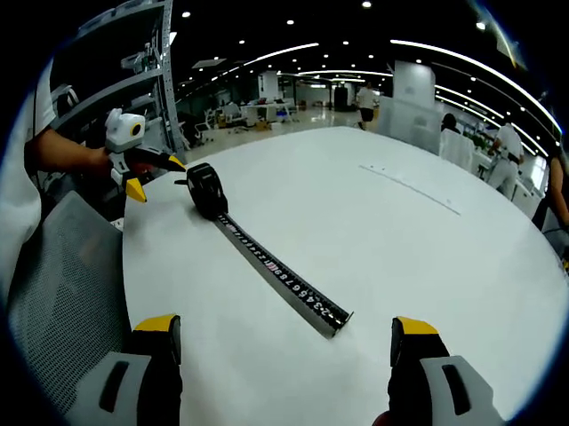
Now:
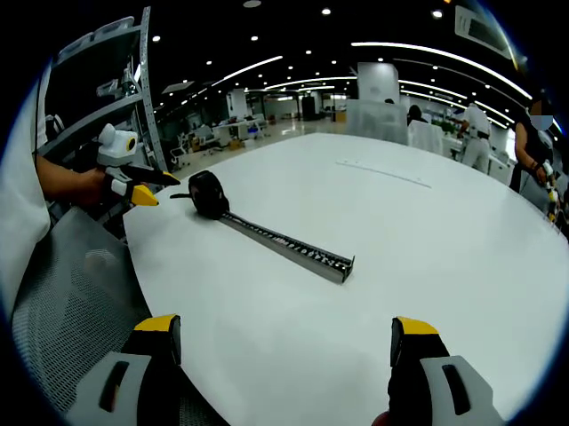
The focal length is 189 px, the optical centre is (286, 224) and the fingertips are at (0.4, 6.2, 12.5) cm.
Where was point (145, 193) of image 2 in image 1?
[135, 189]
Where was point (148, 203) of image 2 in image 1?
[137, 198]
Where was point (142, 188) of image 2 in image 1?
[133, 183]
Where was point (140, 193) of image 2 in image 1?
[131, 187]
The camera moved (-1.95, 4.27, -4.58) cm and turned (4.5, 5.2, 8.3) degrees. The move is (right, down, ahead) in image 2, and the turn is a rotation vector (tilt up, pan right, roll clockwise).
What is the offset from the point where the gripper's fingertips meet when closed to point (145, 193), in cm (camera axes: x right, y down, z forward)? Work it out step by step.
In image 1: (135, 189)
Lens distortion: too large to triangulate
Depth ≈ 22.0 cm
Right of the camera ≈ -21.0 cm
Down from the camera ≈ -4.6 cm
From the fingertips = (right, down, depth) − fingertips = (-21.0, -4.6, 22.0) − (0.4, 6.2, 12.5) = (-21.4, -10.8, 9.5) cm
Between the fingers? no
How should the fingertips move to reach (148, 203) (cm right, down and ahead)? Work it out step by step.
In image 1: (137, 198)
Lens distortion: too large to triangulate
Depth ≈ 22.4 cm
Right of the camera ≈ -20.6 cm
Down from the camera ≈ -3.1 cm
From the fingertips = (right, down, depth) − fingertips = (-20.6, -3.1, 22.4) − (0.4, 6.2, 12.5) = (-21.0, -9.3, 9.9) cm
Between the fingers? no
